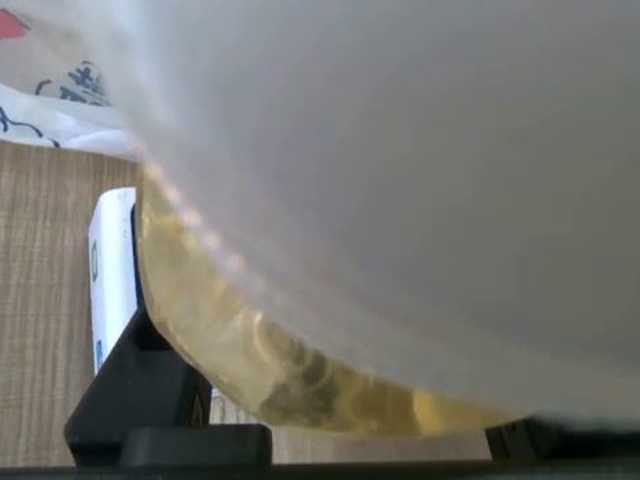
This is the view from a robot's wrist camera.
depth at the surface at 16,24:
22cm.
the surface at 88,146 compared to the surface at 18,427, nearer:
The surface at 18,427.
est. distance the scanner at 114,288 to the surface at 16,24:
17cm.
